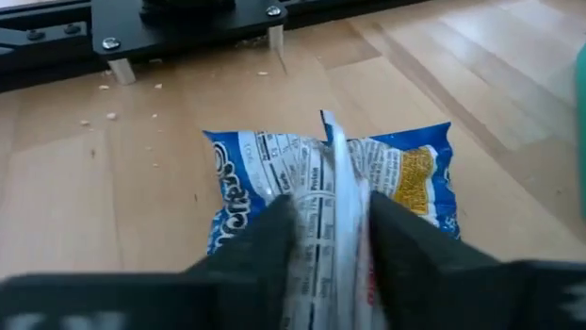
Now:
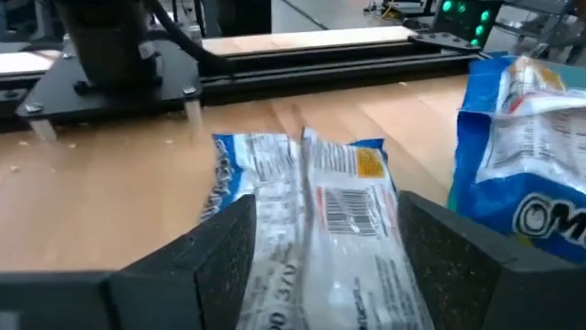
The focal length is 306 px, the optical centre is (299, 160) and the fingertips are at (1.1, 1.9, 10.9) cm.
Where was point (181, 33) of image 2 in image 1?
out of view
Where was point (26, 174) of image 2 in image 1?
[125, 123]
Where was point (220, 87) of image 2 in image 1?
[297, 6]
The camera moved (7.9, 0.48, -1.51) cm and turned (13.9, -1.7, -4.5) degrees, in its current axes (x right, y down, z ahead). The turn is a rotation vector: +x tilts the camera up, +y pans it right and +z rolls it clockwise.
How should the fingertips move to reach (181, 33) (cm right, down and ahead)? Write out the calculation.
Same point in image 1: out of view, so can't triangulate
Depth ≈ 25.4 cm
Right of the camera ≈ -9.9 cm
Down from the camera ≈ -10.7 cm
Offset = (right, down, depth) - fingertips = (-9.9, -10.7, 25.4) - (1.1, 1.9, 10.9) = (-11.0, -12.6, 14.5) cm
Would closing now pinch that exact spot? no
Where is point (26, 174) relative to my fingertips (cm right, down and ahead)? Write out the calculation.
Same point in image 1: (125, 123)
Lens distortion: small
Corrected for the turn = (125, 123) rotated by (-13.9, 1.7, 4.5) degrees = (138, 185)
Shift in x = 138 - 26 = 112 px
Pixels from centre = 138 - 299 = -161 px
Depth = (focal length × move right - pixels from centre × move ahead) / shift = (306 × 7.9 - (-161) × (-1.51)) / 112 = (2417.4 - 243.11) / 112 = 2174.29 / 112 = 19.4 cm
Right of the camera ≈ -17.5 cm
Down from the camera ≈ 0.9 cm
Offset = (right, down, depth) - fingertips = (-17.5, 0.9, 19.4) - (1.1, 1.9, 10.9) = (-18.6, -1.0, 8.5) cm
Would closing now pinch that exact spot? no
